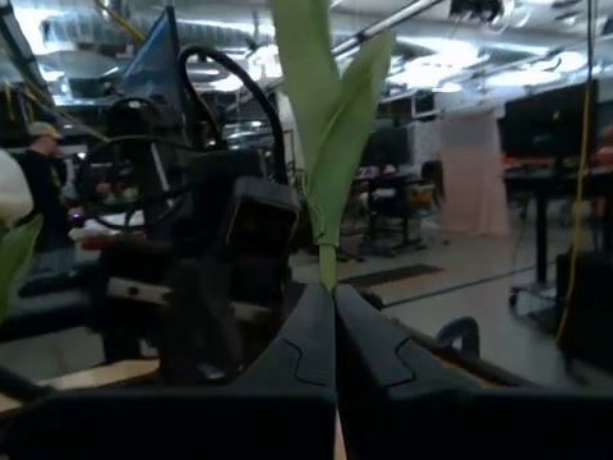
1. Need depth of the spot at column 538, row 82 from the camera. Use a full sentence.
The range from the camera to the spot at column 538, row 82 is 5.39 metres.
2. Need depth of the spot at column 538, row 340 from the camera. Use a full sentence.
The range from the camera to the spot at column 538, row 340 is 2.44 metres.
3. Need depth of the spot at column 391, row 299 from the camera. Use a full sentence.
The range from the camera to the spot at column 391, row 299 is 3.28 metres.
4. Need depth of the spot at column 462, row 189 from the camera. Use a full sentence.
The range from the camera to the spot at column 462, row 189 is 5.43 metres.
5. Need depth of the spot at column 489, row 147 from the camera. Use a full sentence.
The range from the camera to the spot at column 489, row 147 is 5.19 metres.
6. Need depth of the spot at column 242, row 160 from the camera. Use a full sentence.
The range from the camera to the spot at column 242, row 160 is 0.34 metres.
